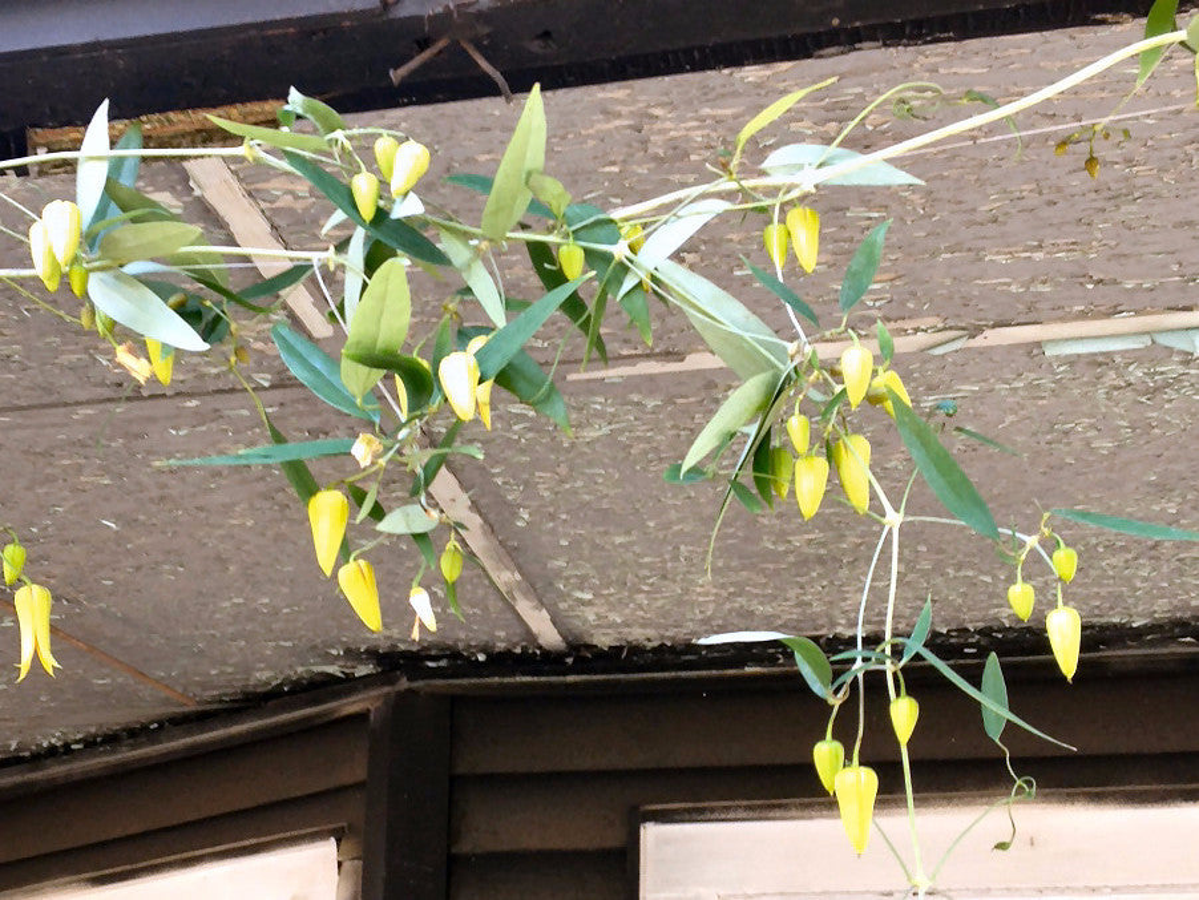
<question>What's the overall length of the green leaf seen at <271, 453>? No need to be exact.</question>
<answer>88 millimetres.</answer>
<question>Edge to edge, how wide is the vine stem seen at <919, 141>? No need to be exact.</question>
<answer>4 millimetres.</answer>
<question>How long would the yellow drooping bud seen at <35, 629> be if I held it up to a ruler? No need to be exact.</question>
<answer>47 millimetres.</answer>
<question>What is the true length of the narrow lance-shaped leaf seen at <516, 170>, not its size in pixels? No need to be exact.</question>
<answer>73 millimetres.</answer>
